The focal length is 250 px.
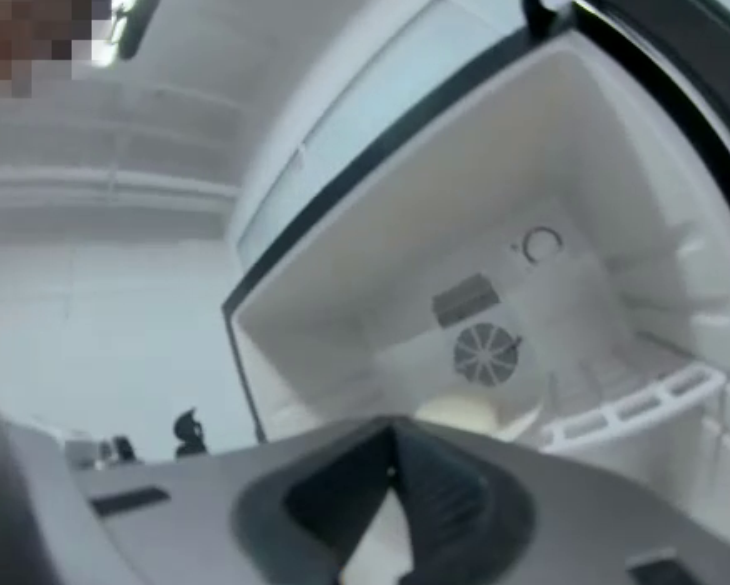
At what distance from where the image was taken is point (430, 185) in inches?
6.34

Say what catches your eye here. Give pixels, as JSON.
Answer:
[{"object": "plate", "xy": [469, 414]}]

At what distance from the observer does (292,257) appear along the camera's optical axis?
19.3 cm

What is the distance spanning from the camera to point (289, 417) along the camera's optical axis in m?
0.253

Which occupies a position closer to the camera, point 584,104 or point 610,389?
point 584,104

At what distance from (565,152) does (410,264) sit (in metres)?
0.196

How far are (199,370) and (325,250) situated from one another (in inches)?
69.89

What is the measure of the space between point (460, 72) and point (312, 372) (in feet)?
1.044

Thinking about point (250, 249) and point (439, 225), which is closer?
point (439, 225)

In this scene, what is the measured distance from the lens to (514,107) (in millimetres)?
108

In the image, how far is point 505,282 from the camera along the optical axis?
0.894 ft

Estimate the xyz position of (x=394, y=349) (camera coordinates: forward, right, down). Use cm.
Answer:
(37.3, 4.4, 8.6)

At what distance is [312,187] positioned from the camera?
1281 millimetres

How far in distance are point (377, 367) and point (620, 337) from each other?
32.9 cm

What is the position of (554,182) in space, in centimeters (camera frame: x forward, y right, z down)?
(19.2, 18.0, -10.8)

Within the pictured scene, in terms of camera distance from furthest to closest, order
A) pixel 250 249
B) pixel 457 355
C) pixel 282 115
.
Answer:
pixel 250 249 → pixel 282 115 → pixel 457 355

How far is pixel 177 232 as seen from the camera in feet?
5.894

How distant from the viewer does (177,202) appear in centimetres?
172.4
